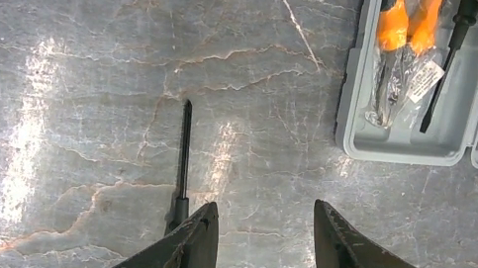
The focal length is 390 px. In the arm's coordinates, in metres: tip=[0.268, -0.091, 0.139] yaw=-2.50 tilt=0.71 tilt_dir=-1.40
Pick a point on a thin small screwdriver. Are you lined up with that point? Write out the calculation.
Thin small screwdriver: pixel (181, 202)
Where the gripper would land, going straight down: (197, 150)
Gap right in the picture ≈ -0.014 m
Gap up in the picture ≈ -0.033 m
Picture right, in the arm's axes = (cos(yaw), sin(yaw)) = (cos(-2.50), sin(-2.50)) = (-0.801, -0.598)
Picture up, in the arm's axes = (-sin(yaw), cos(yaw)) = (0.598, -0.801)
Move = gap right × picture right + gap up × picture up = -0.014 × (-0.801, -0.598) + (-0.033) × (0.598, -0.801) = (-0.009, 0.035) m
Goal = tip + move = (0.268, -0.091) + (-0.009, 0.035) = (0.259, -0.056) m
Distance to move = √((-0.009)² + 0.035²) = 0.036 m
Lined up (within 0.02 m)? 0.036 ≥ 0.02, so no
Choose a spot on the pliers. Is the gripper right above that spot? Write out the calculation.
Pliers: pixel (404, 38)
Where the gripper would land, going straight down: (197, 150)
Gap right in the picture ≈ 0.141 m
Gap up in the picture ≈ 0.075 m
Picture right, in the arm's axes = (cos(yaw), sin(yaw)) = (cos(-2.50), sin(-2.50)) = (-0.801, -0.598)
Picture up, in the arm's axes = (-sin(yaw), cos(yaw)) = (0.598, -0.801)
Move = gap right × picture right + gap up × picture up = 0.141 × (-0.801, -0.598) + 0.075 × (0.598, -0.801) = (-0.068, -0.144) m
Goal = tip + move = (0.268, -0.091) + (-0.068, -0.144) = (0.200, -0.235) m
Distance to move = √((-0.068)² + (-0.144)²) = 0.159 m
Lined up (within 0.02 m)? 0.159 ≥ 0.02, so no
